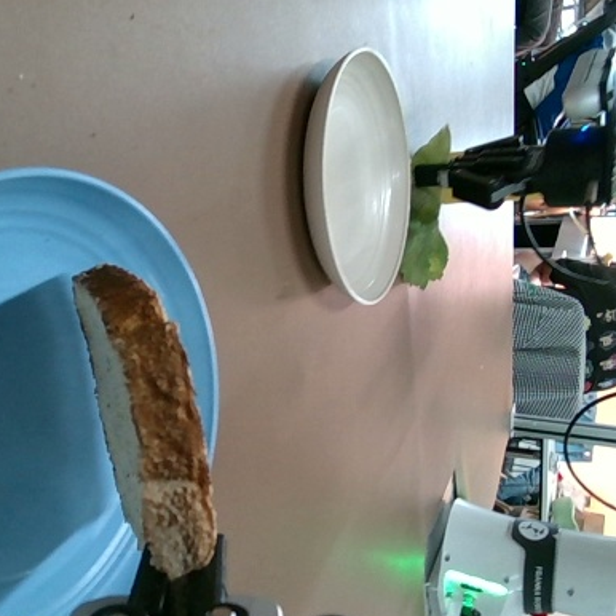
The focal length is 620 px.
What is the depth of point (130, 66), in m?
0.289
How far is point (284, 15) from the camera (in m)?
0.414
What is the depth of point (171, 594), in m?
0.134
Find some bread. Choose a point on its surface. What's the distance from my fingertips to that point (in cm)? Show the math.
Where the fingertips would meet: at (186, 570), depth ≈ 16.4 cm
Bread: at (150, 417), depth ≈ 13.3 cm
Ahead = object depth - fingertip depth = 13.3 - 16.4 = -3.1 cm
Right of the fingertips ≈ -0.6 cm
Down from the fingertips ≈ -4.5 cm
Total distance = sqrt(ahead^2 + right^2 + down^2) = sqrt((-3.1)^2 + (-0.6)^2 + (-4.5)^2) = 5.5 cm
